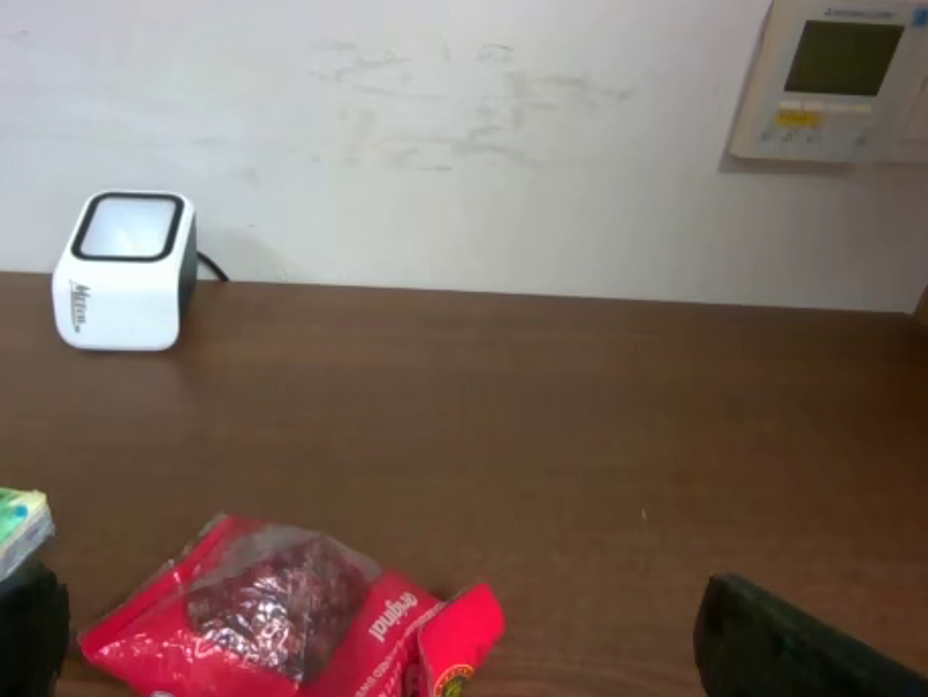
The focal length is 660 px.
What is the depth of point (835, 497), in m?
0.392
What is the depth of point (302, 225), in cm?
60.3
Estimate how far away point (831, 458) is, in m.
0.428
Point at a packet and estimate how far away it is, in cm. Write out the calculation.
Position in the image: (274, 637)
Edge pixels: (100, 623), (503, 623)
Span in pixels = 503 - 100 = 403 px
Actual span ≈ 16.3 cm
Distance from the camera = focal length * actual span / span in pixels = 660 * 16.3 / 403 = 26.7 cm
